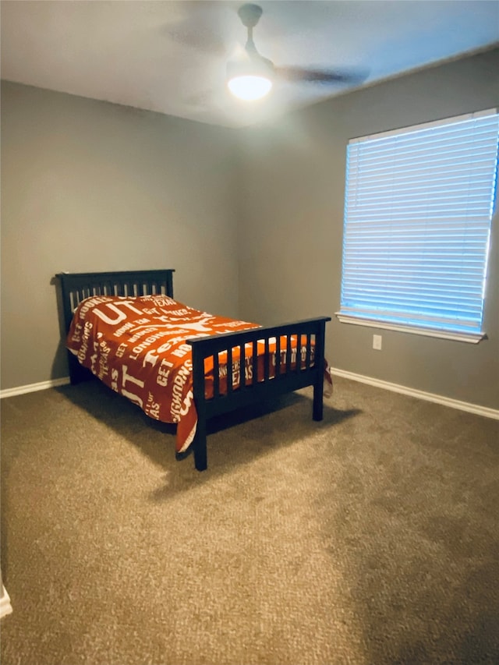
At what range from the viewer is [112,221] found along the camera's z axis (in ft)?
11.6

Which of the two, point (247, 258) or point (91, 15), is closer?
point (91, 15)

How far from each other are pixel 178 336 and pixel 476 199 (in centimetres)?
213

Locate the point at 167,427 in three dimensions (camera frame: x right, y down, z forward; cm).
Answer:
(-52, 61, 263)

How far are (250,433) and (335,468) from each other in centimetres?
61

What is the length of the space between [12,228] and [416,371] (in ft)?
10.5

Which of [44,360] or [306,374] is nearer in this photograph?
[306,374]

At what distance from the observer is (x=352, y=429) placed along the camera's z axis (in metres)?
2.61

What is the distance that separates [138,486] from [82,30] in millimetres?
2420

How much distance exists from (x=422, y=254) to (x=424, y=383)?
953 mm

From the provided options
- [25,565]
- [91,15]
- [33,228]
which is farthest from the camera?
[33,228]

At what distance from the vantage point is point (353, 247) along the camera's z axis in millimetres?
3438

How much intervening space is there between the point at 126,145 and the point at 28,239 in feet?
3.80

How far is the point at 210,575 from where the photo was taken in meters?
1.50

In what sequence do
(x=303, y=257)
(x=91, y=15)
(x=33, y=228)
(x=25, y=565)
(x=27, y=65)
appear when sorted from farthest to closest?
(x=303, y=257) > (x=33, y=228) > (x=27, y=65) > (x=91, y=15) > (x=25, y=565)

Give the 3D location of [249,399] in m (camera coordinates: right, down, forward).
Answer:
(0.00, 0.38, 2.36)

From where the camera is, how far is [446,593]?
1.42 meters

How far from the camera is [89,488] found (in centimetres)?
201

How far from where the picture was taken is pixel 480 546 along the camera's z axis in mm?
1627

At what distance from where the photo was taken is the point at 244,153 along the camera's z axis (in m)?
4.21

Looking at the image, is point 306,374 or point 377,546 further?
point 306,374

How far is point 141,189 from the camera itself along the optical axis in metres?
3.67

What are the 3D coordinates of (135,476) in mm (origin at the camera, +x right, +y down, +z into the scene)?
(-583, 737, 2109)
